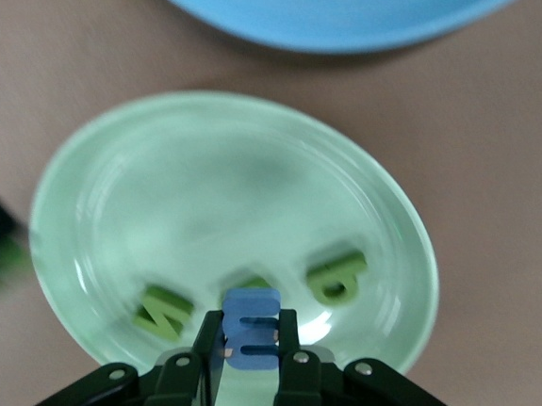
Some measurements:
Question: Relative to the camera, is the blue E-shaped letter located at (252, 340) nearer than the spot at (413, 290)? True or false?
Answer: true

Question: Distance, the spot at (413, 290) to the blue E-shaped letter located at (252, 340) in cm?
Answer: 8.1

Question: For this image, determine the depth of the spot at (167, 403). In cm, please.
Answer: 9.0

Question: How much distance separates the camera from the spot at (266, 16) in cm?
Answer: 12.7

